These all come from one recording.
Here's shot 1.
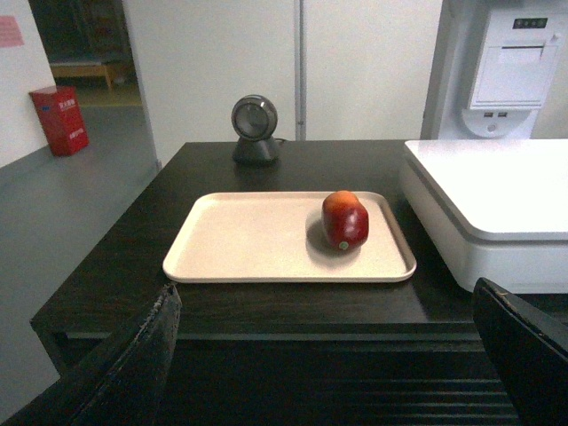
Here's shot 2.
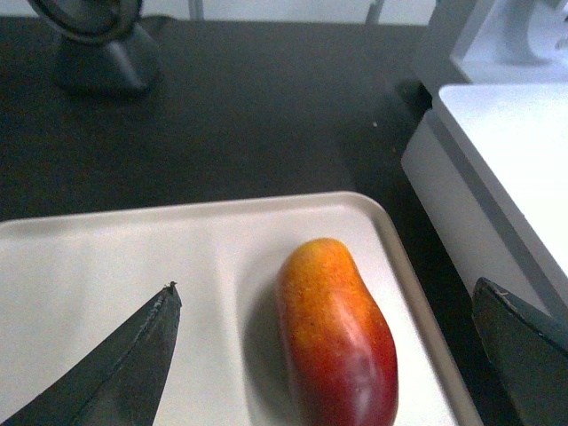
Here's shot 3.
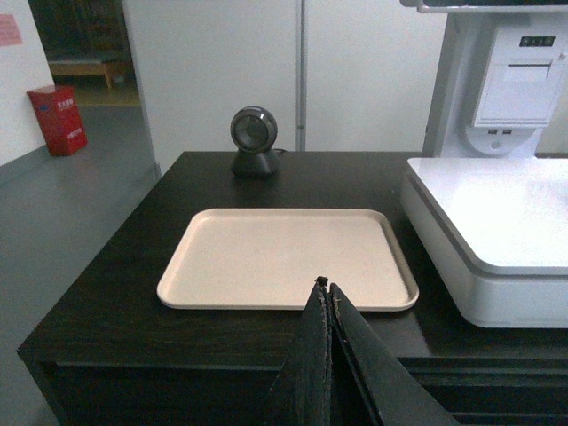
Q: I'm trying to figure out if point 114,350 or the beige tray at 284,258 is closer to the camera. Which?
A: point 114,350
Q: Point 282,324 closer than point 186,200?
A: yes
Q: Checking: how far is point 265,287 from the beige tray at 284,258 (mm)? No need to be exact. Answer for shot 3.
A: 63
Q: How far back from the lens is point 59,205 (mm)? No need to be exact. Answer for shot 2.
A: 268
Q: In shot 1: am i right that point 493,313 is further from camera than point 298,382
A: no
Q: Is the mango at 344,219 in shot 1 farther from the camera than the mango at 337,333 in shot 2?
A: yes
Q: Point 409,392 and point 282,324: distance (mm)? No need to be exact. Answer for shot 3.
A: 333
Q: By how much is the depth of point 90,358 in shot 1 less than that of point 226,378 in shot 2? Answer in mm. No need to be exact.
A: 136
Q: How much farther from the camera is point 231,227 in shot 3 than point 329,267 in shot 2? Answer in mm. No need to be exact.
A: 351
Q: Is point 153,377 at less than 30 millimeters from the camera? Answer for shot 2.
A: no
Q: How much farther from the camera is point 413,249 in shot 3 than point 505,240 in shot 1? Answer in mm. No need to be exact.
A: 156
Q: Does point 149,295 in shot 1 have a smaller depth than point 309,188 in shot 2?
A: no
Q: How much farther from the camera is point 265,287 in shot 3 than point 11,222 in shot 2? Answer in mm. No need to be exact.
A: 190
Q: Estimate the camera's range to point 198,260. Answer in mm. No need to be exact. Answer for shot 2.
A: 252
